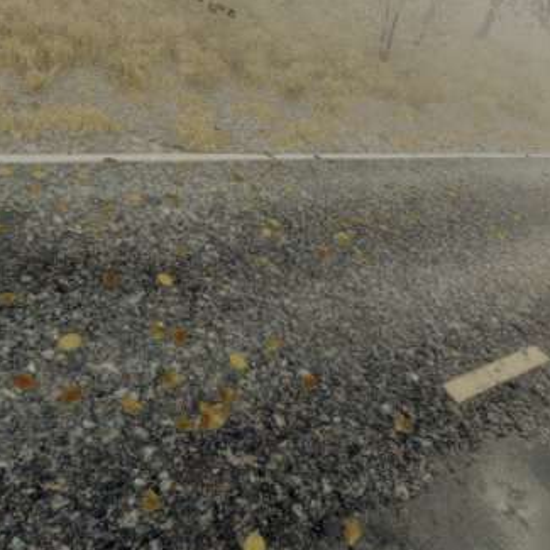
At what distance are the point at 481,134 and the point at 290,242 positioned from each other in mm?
8373

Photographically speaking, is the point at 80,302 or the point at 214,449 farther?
the point at 80,302

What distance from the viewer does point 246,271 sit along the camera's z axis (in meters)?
4.80

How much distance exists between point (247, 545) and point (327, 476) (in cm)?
71

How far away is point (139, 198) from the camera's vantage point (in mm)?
5058

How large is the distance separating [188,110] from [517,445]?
219 inches

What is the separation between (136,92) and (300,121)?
2760mm

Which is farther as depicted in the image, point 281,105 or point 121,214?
point 281,105

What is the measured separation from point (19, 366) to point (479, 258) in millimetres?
5216

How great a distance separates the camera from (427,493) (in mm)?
3783

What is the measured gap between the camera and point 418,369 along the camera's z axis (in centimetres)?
465

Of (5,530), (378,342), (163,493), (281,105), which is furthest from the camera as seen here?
(281,105)

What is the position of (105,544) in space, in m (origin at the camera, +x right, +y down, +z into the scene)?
(-0.82, 1.26, 2.79)

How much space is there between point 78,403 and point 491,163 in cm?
889

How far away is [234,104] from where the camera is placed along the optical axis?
8208mm

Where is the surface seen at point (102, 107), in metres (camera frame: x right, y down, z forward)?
(-2.27, -2.20, 6.67)

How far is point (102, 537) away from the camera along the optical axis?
2.80 meters

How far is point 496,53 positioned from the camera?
1950cm

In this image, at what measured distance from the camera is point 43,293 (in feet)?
12.3

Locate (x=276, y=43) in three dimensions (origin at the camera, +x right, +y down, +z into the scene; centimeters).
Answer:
(4, -527, 1161)

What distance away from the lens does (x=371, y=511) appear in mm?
3518

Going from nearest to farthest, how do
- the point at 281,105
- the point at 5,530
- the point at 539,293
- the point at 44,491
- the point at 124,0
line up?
the point at 5,530, the point at 44,491, the point at 539,293, the point at 281,105, the point at 124,0

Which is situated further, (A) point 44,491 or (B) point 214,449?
(B) point 214,449
